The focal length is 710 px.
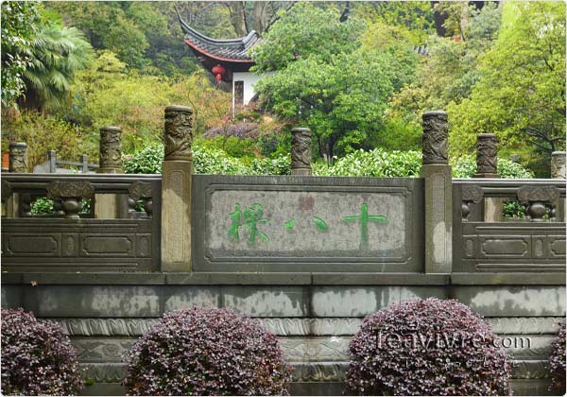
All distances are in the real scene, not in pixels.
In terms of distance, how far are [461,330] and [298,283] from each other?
1626 mm

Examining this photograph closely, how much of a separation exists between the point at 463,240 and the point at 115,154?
22.2 ft

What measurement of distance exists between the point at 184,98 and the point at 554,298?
21268 mm

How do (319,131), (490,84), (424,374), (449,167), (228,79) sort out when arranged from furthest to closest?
(228,79) → (319,131) → (490,84) → (449,167) → (424,374)

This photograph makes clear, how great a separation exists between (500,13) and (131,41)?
15.3 metres

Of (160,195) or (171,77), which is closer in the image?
(160,195)

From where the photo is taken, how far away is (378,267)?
7039 mm

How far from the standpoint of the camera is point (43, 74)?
75.1 ft

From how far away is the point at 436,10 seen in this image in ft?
99.6

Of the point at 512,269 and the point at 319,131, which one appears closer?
the point at 512,269

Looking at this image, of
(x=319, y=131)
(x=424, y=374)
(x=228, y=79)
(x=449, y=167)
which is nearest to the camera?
(x=424, y=374)

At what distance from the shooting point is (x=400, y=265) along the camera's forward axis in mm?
7047

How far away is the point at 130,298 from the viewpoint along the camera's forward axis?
6793 mm

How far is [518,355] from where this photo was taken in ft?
23.2

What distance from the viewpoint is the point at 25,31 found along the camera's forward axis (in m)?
8.23

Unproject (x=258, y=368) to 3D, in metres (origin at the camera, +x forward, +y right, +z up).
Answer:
(5.88, -0.21, -1.40)

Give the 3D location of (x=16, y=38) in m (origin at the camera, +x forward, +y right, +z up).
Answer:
(8.06, -3.01, 1.81)

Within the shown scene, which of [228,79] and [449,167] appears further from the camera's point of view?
[228,79]

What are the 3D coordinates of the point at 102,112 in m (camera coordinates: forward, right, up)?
(25.36, -6.42, 3.04)

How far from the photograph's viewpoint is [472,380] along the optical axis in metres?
5.89

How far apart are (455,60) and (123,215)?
15.8 meters

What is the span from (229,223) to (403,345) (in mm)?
2053

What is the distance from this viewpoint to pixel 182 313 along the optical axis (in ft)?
20.0
